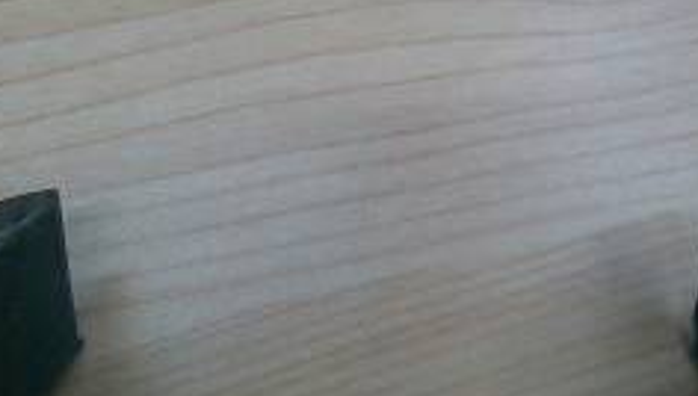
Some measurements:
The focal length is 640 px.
(1) Identify the one closer to the camera: the spot at pixel 385,28 or the spot at pixel 128,332.
Solution: Of the spot at pixel 128,332 and the spot at pixel 385,28, the one nearer the lens is the spot at pixel 128,332.
(2) Depth check: which is nearer the camera, the spot at pixel 604,25 or the spot at pixel 19,373?
Solution: Of the spot at pixel 604,25 and the spot at pixel 19,373, the lower depth value goes to the spot at pixel 19,373.
(3) Please report the distance between the lens and the spot at pixel 397,214.
Solution: Relative to the camera, the spot at pixel 397,214 sits at a depth of 12.0 centimetres.
(4) Guess how far the spot at pixel 143,158 is from the lens.
Solution: The spot at pixel 143,158 sits 11.9 centimetres from the camera.
(5) In three-dimensional space, how far apart are the spot at pixel 397,214 and the spot at pixel 19,373?
Solution: Between the spot at pixel 397,214 and the spot at pixel 19,373, the distance is 6.9 centimetres.
(6) Estimate the camera's range to the spot at pixel 403,291.
Solution: The distance between the lens and the spot at pixel 403,291 is 11.6 centimetres.
(7) distance the spot at pixel 128,332 and the spot at pixel 604,25
Solution: Going straight from the spot at pixel 128,332 to the spot at pixel 604,25 covers 11.2 centimetres.
